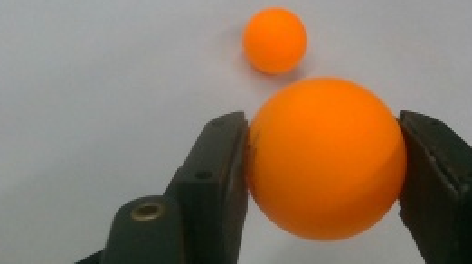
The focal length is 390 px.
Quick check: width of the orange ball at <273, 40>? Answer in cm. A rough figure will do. The orange ball at <273, 40> is approximately 4 cm in width.
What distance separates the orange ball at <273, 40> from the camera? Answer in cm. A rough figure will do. The orange ball at <273, 40> lies at roughly 23 cm from the camera.
